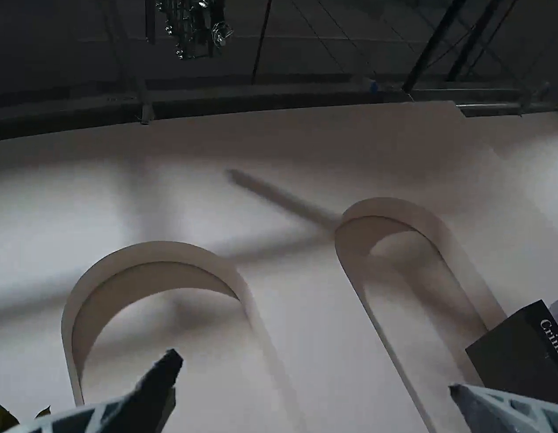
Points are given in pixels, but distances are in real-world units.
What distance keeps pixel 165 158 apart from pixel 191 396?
122.5 centimetres

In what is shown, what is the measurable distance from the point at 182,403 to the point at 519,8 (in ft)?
19.838

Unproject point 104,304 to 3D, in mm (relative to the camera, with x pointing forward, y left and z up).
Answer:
(1961, 808, -393)

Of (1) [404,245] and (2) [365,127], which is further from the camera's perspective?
(2) [365,127]

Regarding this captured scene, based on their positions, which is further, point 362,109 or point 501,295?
point 362,109

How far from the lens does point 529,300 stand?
2.224 metres

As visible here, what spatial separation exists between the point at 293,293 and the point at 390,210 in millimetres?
946

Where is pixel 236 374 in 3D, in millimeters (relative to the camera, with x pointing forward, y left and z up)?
(1867, 204, -699)

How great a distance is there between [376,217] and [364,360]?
3.501 feet

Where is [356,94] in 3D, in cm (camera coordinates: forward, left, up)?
(304.6, -53.5, 86.7)

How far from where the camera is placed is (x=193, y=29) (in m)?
1.311

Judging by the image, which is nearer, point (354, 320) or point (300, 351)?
point (300, 351)

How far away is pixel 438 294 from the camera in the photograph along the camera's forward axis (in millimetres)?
2373

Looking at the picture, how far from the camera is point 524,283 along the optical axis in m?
2.288

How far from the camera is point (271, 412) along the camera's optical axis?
1785mm

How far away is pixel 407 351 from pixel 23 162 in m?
2.150

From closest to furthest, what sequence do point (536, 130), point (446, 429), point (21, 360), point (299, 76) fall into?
point (21, 360) → point (446, 429) → point (536, 130) → point (299, 76)

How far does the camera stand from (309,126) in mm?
2742

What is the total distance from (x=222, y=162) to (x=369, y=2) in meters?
3.289

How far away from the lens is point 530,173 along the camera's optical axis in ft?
10.919

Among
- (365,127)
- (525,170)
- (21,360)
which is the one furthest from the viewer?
(525,170)

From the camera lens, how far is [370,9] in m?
4.737

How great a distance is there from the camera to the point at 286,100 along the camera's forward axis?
2.857m
